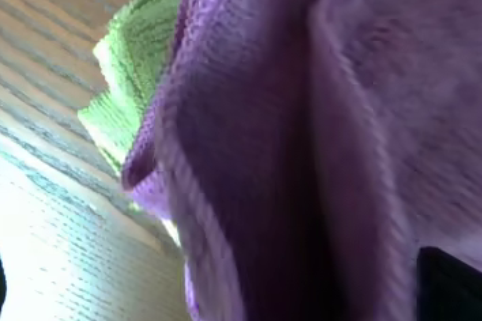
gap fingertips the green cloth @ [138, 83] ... 0.08 m
